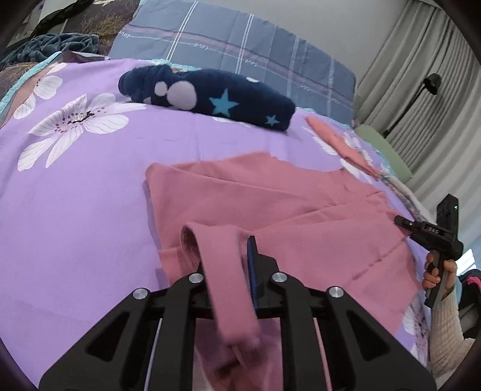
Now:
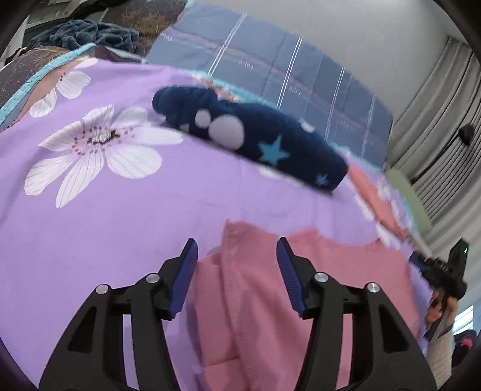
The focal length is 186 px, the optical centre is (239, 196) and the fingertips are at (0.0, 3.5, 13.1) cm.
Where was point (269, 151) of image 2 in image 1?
[219, 103]
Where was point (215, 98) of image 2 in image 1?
[169, 70]
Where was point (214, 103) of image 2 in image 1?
[168, 74]
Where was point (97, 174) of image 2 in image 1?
[78, 137]
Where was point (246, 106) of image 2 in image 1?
[195, 71]
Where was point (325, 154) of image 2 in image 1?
[271, 97]
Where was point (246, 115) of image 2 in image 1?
[196, 78]
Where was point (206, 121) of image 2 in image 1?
[163, 90]
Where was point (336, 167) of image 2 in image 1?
[284, 107]
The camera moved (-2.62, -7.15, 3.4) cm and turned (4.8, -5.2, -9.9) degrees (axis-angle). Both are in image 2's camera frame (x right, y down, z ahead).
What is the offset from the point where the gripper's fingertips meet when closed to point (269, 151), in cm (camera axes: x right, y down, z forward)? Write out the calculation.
In image 1: (219, 103)
Lens distortion: too large to triangulate
Depth by eye ≈ 28.1 cm
Right of the camera ≈ 4.7 cm
Down from the camera ≈ -6.9 cm
Offset = (right, down, depth) − fingertips = (4.7, -6.9, 28.1) − (0.0, 3.5, 13.1) = (4.7, -10.4, 15.0) cm
Between the fingers? no
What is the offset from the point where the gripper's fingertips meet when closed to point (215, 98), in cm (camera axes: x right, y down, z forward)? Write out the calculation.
In image 1: (169, 70)
Lens distortion: too large to triangulate
Depth by eye ≈ 26.9 cm
Right of the camera ≈ -3.9 cm
Down from the camera ≈ -15.8 cm
Offset = (right, down, depth) − fingertips = (-3.9, -15.8, 26.9) − (0.0, 3.5, 13.1) = (-3.9, -19.3, 13.8) cm
Between the fingers? no
